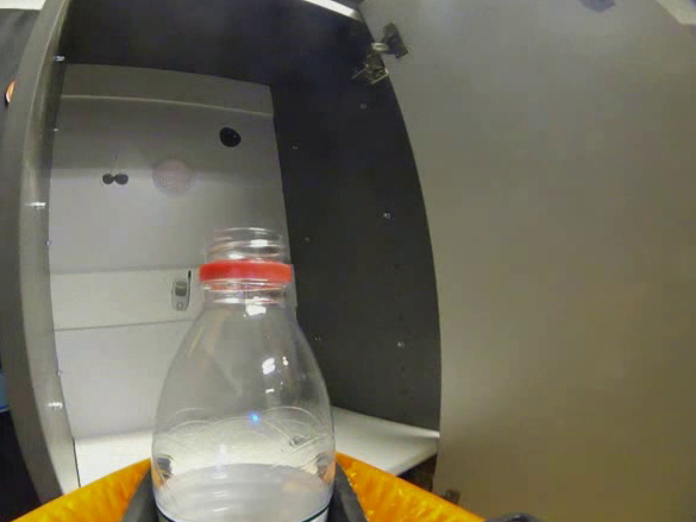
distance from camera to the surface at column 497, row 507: 311 mm.
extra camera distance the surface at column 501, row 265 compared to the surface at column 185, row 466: 258 mm.
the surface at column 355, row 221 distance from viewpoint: 490 mm.
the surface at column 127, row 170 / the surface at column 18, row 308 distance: 371 mm.
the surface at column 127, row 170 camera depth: 431 mm.
